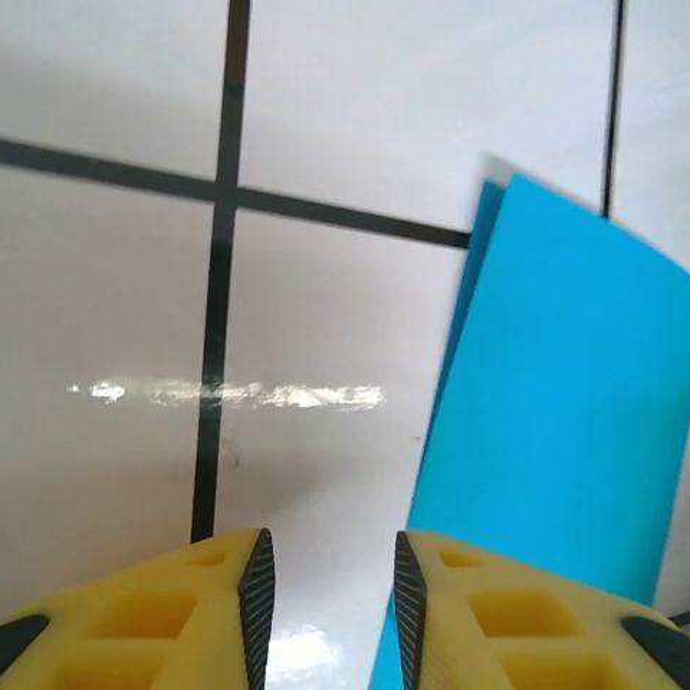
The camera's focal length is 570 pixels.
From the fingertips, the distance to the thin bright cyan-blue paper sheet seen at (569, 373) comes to 3in.
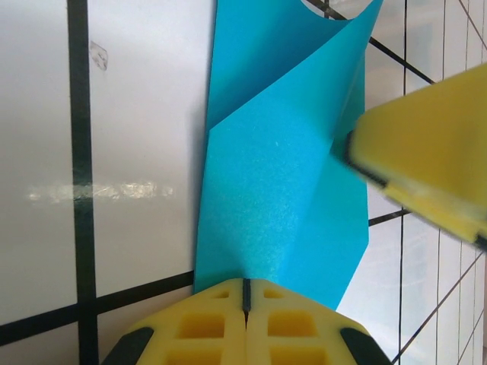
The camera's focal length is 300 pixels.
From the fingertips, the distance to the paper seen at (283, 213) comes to 1in.
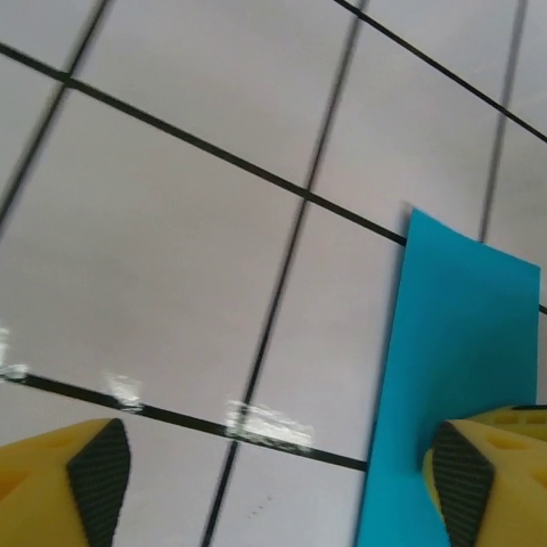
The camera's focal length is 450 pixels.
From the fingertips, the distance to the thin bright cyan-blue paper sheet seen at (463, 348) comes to 6in.
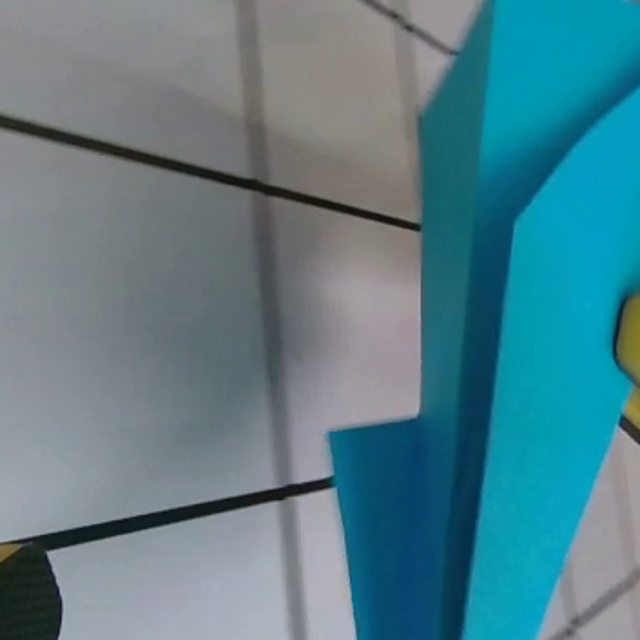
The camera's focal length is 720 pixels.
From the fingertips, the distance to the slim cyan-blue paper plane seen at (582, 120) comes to 4in.
